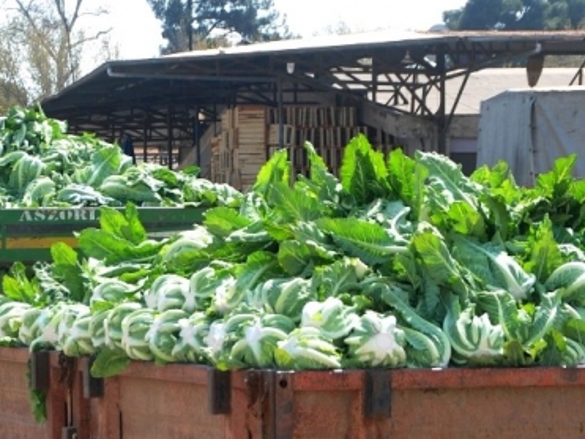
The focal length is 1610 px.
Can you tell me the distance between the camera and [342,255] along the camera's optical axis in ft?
17.6

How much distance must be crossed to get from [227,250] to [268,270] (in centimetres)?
49

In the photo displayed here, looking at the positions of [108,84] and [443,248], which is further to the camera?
[108,84]

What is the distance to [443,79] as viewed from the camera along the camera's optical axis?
86.8ft

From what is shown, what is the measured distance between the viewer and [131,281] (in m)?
6.39

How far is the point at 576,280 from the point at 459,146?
24.1m

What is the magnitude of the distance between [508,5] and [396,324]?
239ft

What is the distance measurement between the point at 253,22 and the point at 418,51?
4164 cm

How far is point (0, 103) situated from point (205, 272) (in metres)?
50.3

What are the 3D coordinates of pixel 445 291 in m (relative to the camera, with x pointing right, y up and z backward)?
(0.49, -0.23, -5.15)

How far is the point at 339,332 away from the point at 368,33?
2517 centimetres

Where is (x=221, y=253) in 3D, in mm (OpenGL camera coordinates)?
(-265, -126, -6001)

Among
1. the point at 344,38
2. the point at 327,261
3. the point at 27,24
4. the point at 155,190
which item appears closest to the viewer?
the point at 327,261

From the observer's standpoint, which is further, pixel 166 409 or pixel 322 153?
pixel 322 153

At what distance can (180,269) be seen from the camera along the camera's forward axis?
6145mm

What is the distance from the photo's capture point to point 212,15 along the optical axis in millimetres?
67640

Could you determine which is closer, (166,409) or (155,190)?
(166,409)

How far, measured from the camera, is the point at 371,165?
5.91m

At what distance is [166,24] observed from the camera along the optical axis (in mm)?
68582

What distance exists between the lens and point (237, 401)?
4.66m

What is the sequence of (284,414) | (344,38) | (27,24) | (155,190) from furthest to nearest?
(27,24), (344,38), (155,190), (284,414)

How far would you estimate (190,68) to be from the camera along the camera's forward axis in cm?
2793

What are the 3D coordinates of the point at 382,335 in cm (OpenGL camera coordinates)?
(26, -34, -471)
